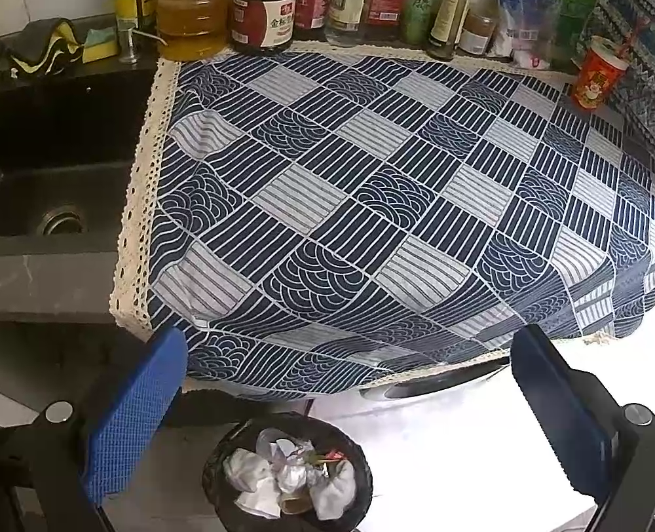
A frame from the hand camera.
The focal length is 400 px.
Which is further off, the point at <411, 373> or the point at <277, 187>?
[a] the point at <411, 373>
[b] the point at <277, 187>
a
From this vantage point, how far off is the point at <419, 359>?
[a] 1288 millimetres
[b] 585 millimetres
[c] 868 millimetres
b
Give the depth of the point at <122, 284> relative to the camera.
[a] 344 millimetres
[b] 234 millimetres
a
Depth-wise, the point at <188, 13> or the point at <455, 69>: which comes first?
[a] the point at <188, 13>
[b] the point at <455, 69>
a
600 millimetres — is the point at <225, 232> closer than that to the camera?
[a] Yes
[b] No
a
